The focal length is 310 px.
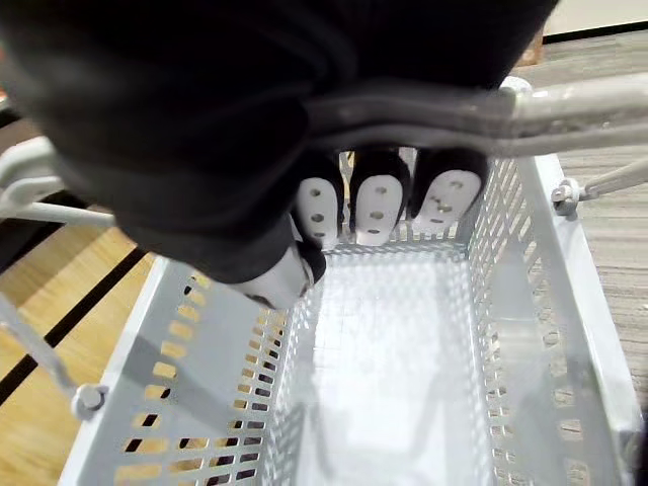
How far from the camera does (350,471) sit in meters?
0.303

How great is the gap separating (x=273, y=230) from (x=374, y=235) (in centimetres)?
4.1

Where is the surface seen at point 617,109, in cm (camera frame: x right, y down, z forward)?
(6.0, -2.9, 6.0)

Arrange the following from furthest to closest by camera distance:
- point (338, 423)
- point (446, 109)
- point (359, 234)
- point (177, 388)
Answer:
point (338, 423)
point (177, 388)
point (359, 234)
point (446, 109)

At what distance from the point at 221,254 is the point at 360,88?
0.047 m

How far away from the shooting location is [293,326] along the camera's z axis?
1.248ft

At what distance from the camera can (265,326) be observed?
336 millimetres

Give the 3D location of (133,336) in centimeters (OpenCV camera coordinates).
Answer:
(-11.1, 4.9, 18.6)

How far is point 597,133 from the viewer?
64 mm

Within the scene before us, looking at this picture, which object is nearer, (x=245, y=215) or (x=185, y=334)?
(x=245, y=215)

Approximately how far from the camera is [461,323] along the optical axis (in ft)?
1.123

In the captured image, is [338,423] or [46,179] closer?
[46,179]

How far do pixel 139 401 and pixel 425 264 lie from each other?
1.066 feet

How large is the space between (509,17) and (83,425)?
23.3 centimetres

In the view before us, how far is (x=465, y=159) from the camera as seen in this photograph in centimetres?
7.2

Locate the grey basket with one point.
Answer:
(527, 305)

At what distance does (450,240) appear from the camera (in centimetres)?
37.8

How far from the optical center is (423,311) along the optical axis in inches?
14.20
